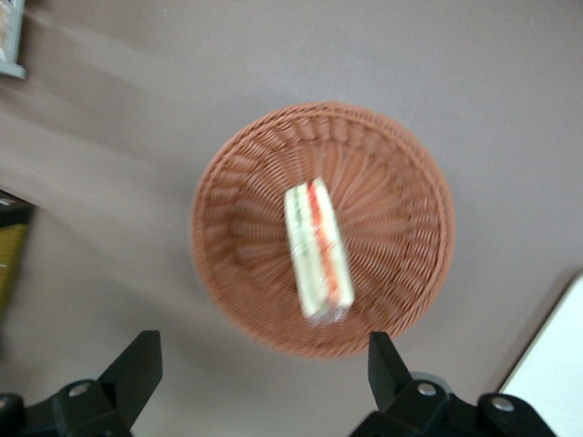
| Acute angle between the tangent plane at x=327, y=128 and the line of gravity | 32 degrees |
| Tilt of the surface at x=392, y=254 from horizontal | 2 degrees |
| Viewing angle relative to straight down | 11 degrees |
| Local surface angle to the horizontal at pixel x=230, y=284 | 53 degrees |
